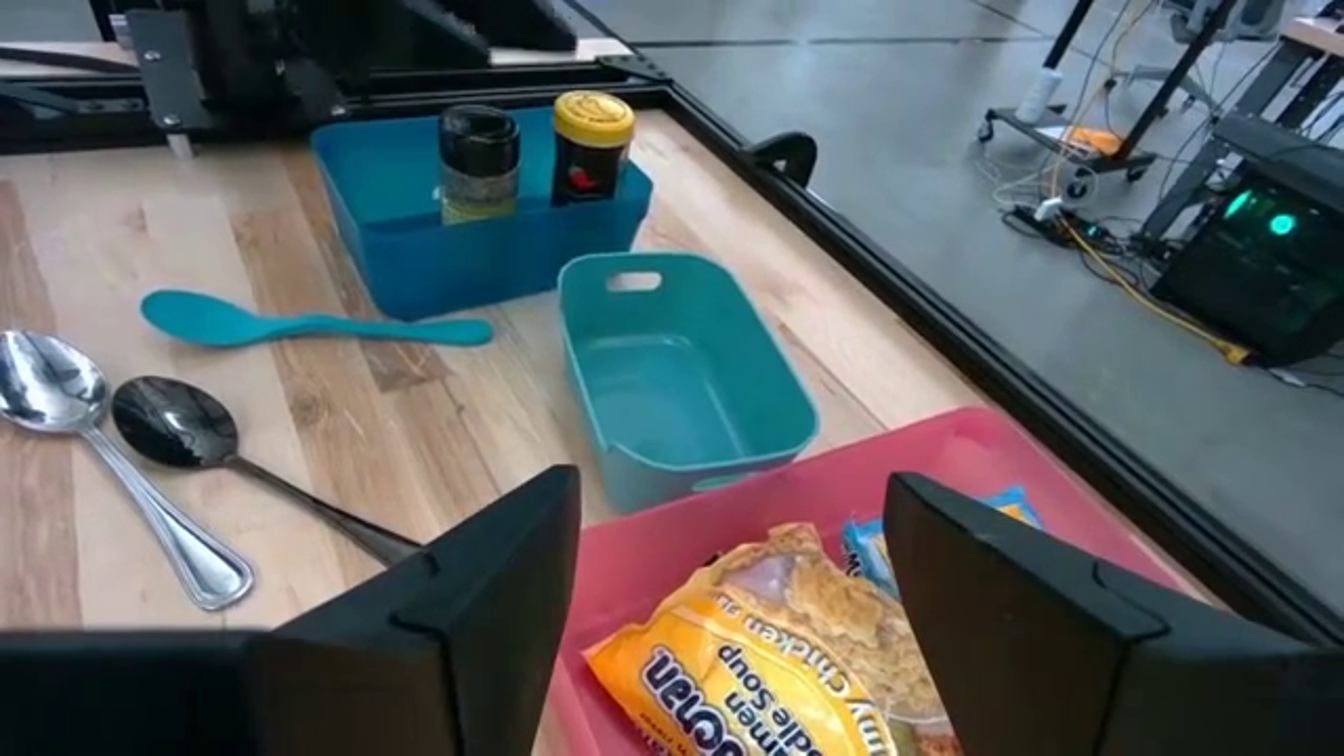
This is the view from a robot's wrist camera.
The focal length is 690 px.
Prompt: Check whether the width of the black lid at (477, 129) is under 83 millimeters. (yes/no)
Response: yes

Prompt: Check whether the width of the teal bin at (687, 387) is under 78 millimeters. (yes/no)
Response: no

